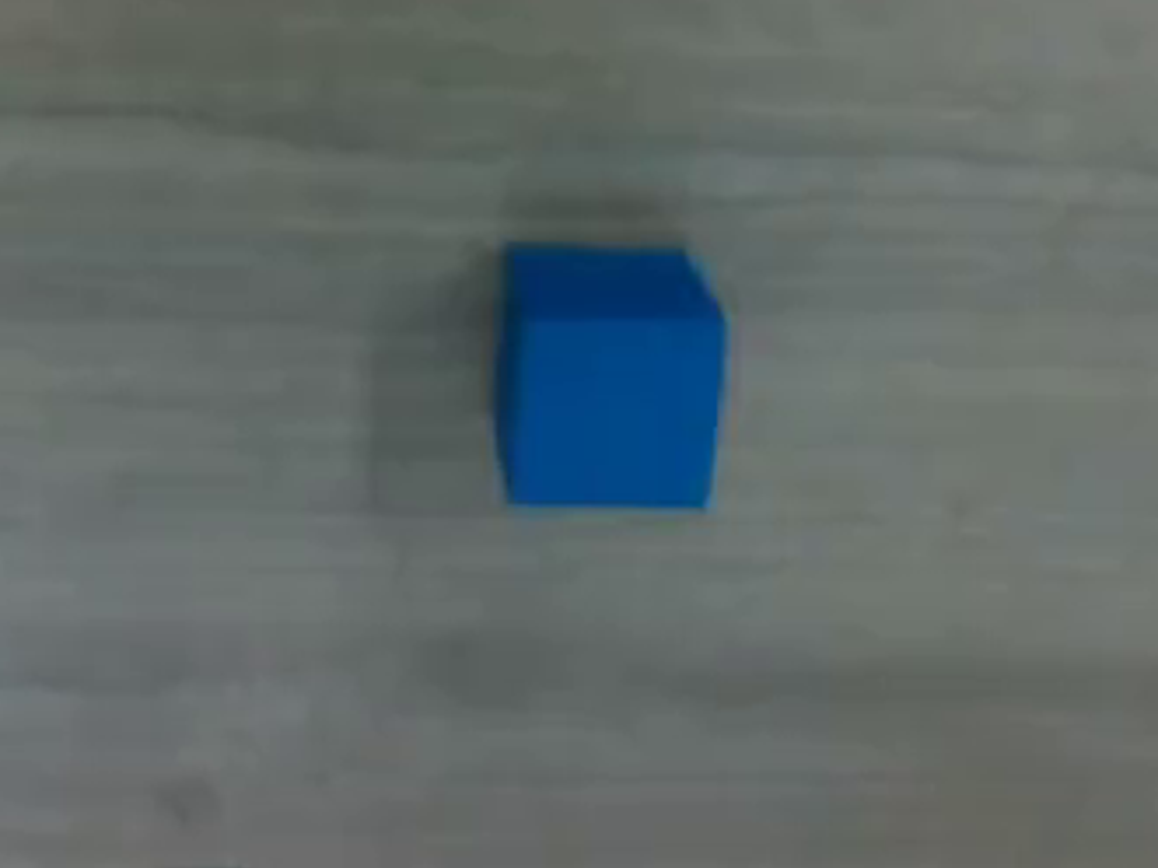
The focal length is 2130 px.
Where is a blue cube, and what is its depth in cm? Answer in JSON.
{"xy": [613, 334], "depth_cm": 25.7}
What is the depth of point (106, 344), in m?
0.283
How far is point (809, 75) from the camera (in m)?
0.275
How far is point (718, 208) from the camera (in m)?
0.280
